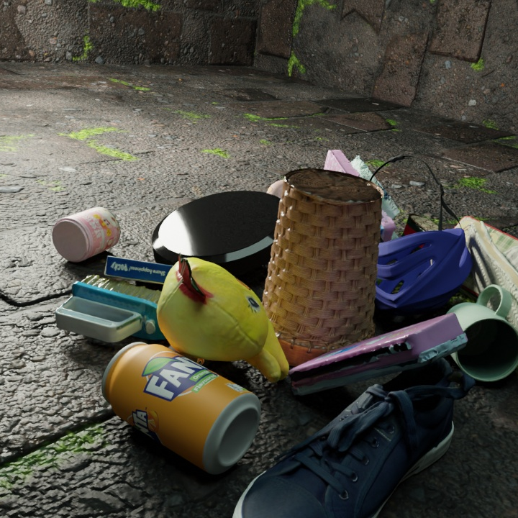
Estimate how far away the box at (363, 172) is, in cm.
120.4
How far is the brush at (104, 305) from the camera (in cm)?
77.9
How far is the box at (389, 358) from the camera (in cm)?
67.4
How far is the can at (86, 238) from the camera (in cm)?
97.4
